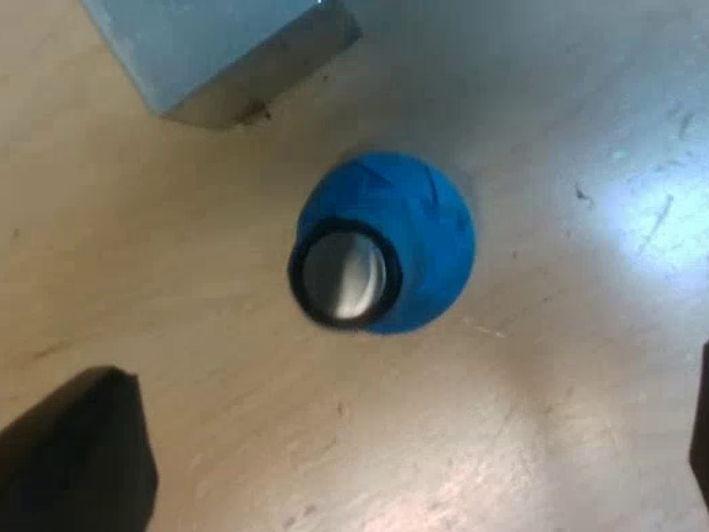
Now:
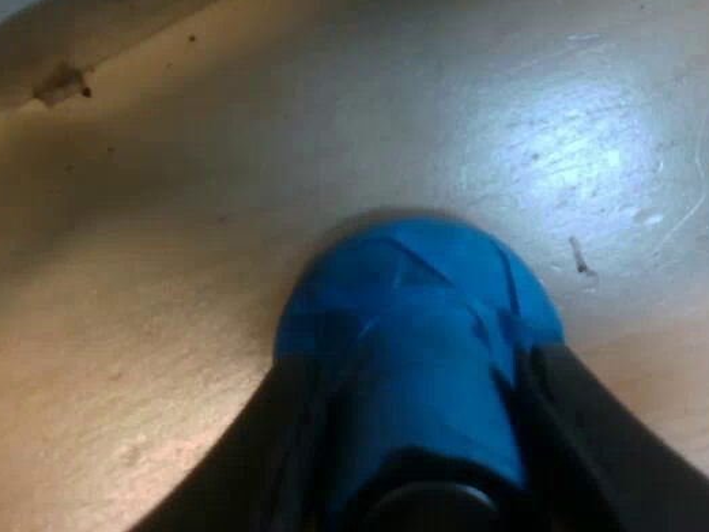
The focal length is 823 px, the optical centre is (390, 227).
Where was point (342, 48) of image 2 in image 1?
[412, 72]
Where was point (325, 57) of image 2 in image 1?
[402, 79]
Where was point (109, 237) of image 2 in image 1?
[285, 200]
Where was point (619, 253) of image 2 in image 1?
[601, 181]
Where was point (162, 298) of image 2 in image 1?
hidden
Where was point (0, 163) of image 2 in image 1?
[223, 162]
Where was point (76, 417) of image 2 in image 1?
[272, 312]
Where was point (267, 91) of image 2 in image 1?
[370, 103]
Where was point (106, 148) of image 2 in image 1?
[281, 147]
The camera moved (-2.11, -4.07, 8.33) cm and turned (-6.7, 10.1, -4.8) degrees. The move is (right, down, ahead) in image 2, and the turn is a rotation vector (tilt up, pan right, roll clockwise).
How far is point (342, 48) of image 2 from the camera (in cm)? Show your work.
In image 1: (412, 72)
Lens distortion: small
With the camera's turn undone = (412, 72) rotated by (6.7, -10.1, 4.8) degrees = (282, -36)
Disparity in y = -36 - 48 = -84 px
Pixels from centre = -36 - 227 = -263 px
Depth = (focal length * move down - pixels from centre * move ahead) / disparity = (823 * (-4.07) - (-263) * 8.33) / (-84) = (-3349.61 - (-2190.79)) / (-84) = -1158.82 / (-84) = 13.8 cm
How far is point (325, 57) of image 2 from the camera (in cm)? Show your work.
In image 1: (402, 79)
Lens distortion: small
With the camera's turn undone = (402, 79) rotated by (6.7, -10.1, 4.8) degrees = (271, -30)
Disparity in y = -30 - 57 = -87 px
Pixels from centre = -30 - 227 = -257 px
Depth = (focal length * move down - pixels from centre * move ahead) / disparity = (823 * (-4.07) - (-257) * 8.33) / (-87) = (-3349.61 - (-2140.81)) / (-87) = -1208.8 / (-87) = 13.9 cm
